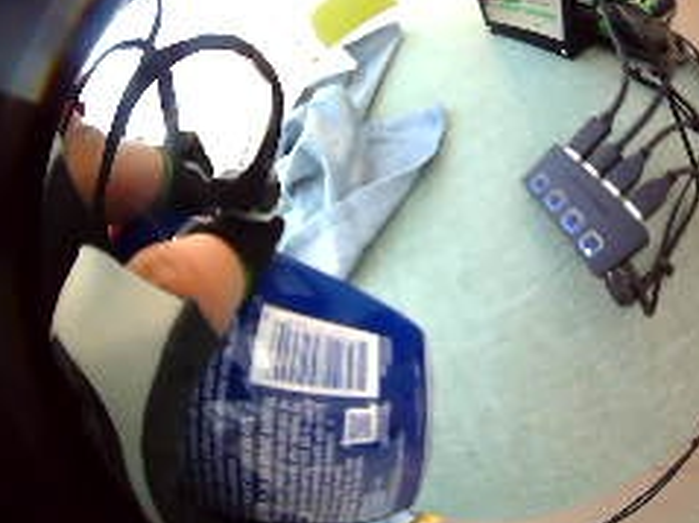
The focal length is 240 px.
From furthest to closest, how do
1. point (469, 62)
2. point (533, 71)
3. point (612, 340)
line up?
point (469, 62) → point (533, 71) → point (612, 340)

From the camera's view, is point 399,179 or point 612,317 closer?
point 612,317

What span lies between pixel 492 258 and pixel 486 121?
5.06 inches

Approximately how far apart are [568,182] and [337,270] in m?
0.198

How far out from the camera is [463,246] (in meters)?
0.167

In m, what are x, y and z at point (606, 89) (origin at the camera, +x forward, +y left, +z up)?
(0.079, -0.215, 0.150)

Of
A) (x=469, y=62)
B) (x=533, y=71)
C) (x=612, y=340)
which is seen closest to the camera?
(x=612, y=340)

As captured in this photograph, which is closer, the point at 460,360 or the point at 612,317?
the point at 612,317

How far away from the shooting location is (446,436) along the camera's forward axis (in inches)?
6.08

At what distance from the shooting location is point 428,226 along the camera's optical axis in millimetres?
191

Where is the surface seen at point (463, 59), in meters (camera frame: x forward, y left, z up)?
(0.191, -0.119, 0.241)

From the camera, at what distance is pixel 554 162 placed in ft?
0.329

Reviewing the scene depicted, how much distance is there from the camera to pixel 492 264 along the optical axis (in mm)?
150

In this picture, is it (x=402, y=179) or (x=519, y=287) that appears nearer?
(x=519, y=287)

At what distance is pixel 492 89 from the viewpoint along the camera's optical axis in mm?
162

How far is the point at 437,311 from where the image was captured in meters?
0.176

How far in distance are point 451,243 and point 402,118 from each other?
156 millimetres

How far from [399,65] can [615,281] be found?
0.366 m

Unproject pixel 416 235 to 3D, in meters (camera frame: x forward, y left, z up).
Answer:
(0.198, -0.057, 0.022)

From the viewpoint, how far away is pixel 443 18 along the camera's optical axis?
0.751ft

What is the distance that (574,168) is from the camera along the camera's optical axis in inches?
3.43

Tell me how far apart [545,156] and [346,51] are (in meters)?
0.381

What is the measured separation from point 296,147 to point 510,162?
0.196 metres
